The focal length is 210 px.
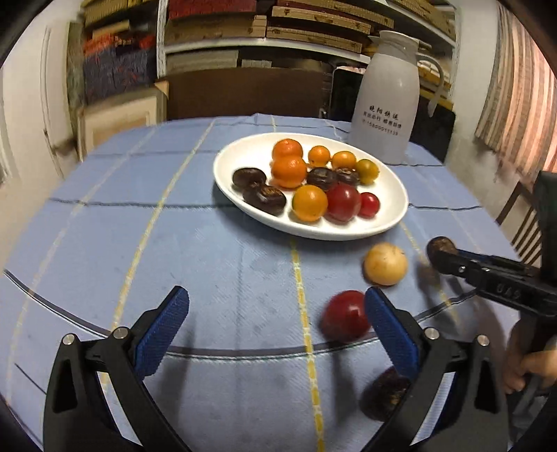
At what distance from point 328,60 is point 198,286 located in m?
1.321

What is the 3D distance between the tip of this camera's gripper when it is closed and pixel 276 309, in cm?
4.1

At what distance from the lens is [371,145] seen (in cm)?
39.0

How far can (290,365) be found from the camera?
0.128 m

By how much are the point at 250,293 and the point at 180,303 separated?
0.077m

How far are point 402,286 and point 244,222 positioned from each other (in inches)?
7.09

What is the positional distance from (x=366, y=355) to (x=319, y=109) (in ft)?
3.943

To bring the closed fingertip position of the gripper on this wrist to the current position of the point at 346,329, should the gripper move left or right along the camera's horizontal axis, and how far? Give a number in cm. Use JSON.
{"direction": "right", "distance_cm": 4.8}

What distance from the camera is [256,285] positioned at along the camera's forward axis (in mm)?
175

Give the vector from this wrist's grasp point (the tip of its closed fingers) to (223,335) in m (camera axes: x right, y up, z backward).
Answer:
(-0.038, -0.043, -0.010)

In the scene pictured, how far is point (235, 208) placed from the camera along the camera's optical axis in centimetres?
24.5

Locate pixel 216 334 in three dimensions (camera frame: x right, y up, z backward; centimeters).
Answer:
(-4.3, -7.8, -14.1)

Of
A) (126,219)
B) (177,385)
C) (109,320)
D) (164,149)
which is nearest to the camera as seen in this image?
(177,385)

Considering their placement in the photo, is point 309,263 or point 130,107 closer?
point 309,263

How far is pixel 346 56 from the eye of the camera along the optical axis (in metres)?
0.856

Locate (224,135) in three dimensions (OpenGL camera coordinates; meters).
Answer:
(-0.112, 0.204, -0.426)

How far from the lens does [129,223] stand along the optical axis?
21.4 cm

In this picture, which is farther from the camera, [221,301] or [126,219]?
[126,219]

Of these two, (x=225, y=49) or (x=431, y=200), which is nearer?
(x=431, y=200)

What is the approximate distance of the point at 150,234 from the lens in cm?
20.5

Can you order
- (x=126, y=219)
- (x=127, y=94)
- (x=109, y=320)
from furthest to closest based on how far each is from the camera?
(x=127, y=94), (x=126, y=219), (x=109, y=320)

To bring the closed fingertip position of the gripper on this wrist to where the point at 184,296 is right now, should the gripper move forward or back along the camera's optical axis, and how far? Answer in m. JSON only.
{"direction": "back", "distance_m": 0.025}

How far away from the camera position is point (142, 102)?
0.820 metres

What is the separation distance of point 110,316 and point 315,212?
8.54 inches

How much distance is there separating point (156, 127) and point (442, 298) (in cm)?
68.9

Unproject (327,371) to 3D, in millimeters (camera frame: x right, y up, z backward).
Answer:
(37, -102, -125)

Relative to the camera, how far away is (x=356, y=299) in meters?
0.134
